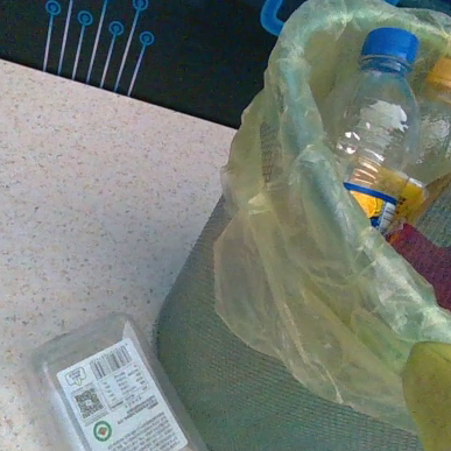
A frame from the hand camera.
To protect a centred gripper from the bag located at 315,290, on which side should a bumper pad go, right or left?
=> Right
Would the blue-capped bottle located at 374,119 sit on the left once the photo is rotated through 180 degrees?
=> Yes
